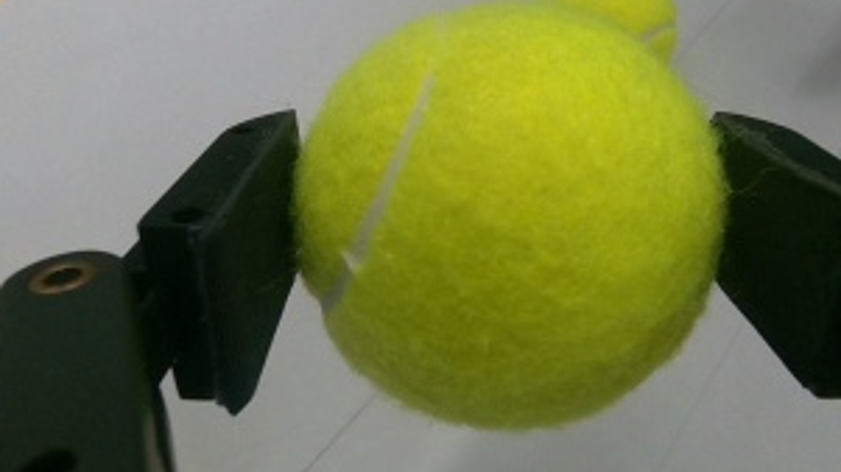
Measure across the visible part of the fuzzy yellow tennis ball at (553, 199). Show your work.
Physical span ≈ 6.6 cm
Endpoints: (309, 281), (717, 145)
Span in the image = √((717 − 309)² + (281 − 145)²) = 430 px
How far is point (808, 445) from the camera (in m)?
0.215
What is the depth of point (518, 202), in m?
0.079
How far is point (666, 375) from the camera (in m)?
0.226
